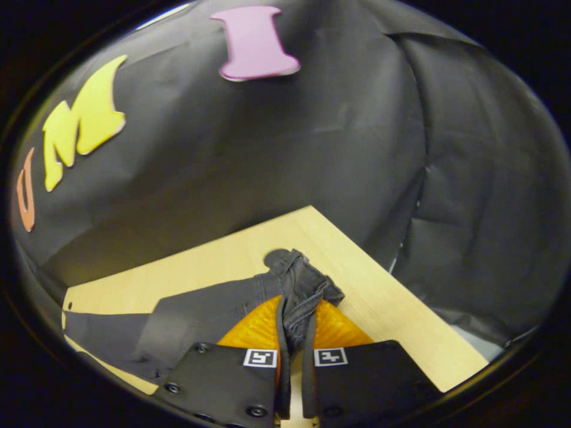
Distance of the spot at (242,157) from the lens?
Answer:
36.8 cm
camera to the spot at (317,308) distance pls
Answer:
10.5 cm
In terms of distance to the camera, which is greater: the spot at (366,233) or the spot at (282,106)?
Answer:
The spot at (366,233)
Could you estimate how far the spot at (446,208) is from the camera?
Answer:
49.4 cm
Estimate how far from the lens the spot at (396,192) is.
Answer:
50.1 cm
